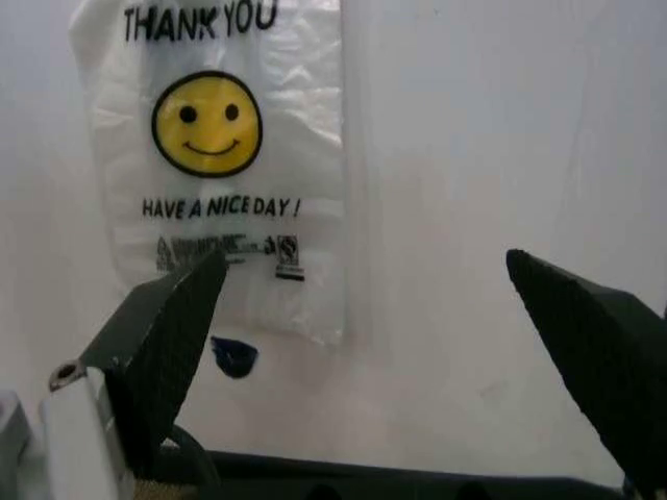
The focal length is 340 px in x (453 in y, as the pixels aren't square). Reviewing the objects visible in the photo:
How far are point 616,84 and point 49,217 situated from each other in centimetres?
67.4

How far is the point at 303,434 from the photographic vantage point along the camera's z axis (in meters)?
0.486

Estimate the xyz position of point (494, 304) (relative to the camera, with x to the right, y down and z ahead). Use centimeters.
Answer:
(19.5, 4.7, 40.1)

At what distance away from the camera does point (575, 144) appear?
1.137 ft

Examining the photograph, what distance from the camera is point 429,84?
1.145ft

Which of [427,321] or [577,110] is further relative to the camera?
[427,321]

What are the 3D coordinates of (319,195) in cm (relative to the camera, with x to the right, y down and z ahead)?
(-1.2, -4.6, 37.1)

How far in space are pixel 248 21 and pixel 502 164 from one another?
0.287 metres

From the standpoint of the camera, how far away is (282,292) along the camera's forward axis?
1.363ft

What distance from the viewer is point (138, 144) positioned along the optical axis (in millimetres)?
384

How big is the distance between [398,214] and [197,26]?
10.37 inches

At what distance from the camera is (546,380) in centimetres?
41.8

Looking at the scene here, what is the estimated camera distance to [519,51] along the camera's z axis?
13.05 inches

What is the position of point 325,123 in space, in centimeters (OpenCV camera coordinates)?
(-0.5, -10.0, 35.1)

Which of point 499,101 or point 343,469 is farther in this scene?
point 343,469

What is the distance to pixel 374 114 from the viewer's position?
362 millimetres

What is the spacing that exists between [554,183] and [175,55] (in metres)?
0.420

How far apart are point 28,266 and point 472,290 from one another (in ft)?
1.970

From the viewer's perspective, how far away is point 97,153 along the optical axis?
1.328 ft

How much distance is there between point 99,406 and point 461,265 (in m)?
0.383
